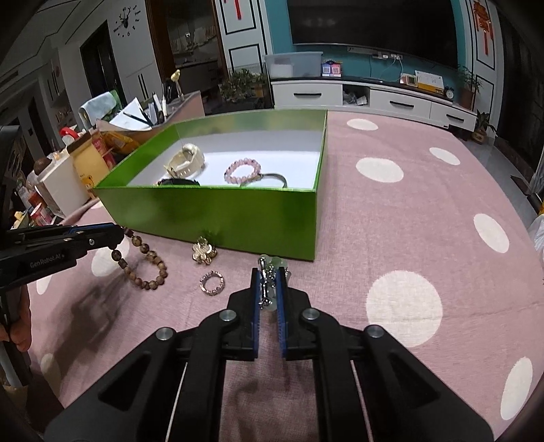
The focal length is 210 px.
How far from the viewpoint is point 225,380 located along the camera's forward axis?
0.372 ft

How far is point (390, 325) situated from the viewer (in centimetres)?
12.4

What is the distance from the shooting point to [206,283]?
6.93 inches

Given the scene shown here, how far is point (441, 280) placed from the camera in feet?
0.449

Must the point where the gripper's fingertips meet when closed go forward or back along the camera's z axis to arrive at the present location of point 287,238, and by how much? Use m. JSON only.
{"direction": "forward", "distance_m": 0.035}

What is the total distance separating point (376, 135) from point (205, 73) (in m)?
3.717

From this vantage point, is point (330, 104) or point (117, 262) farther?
point (330, 104)

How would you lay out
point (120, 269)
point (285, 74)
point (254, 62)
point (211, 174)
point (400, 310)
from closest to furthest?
point (400, 310) → point (120, 269) → point (211, 174) → point (285, 74) → point (254, 62)

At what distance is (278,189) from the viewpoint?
0.132 meters

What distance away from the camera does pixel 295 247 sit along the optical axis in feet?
0.554

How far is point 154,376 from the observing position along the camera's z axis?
0.041 meters

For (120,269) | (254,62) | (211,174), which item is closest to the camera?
(120,269)

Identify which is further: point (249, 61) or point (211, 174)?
point (249, 61)

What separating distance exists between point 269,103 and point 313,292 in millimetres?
2046

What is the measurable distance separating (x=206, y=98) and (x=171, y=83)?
3306mm

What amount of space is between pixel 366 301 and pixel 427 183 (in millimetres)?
212

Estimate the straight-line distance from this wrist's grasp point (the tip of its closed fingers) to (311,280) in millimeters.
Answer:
52

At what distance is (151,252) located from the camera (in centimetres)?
19.7

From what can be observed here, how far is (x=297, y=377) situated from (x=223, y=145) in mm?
351

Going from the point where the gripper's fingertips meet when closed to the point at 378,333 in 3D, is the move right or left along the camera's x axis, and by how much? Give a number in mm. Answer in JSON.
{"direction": "right", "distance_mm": 38}

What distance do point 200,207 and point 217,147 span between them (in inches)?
9.03

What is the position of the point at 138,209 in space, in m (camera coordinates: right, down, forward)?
(-0.142, -0.012, 0.198)

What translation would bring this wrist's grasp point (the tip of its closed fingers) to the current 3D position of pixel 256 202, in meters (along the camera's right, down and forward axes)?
(-0.010, -0.049, 0.015)

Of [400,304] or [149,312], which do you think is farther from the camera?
[149,312]

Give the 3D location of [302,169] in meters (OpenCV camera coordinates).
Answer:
(0.046, -0.072, 0.284)

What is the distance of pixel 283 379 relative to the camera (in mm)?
111

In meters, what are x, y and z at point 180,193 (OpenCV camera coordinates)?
(-0.072, -0.022, 0.158)
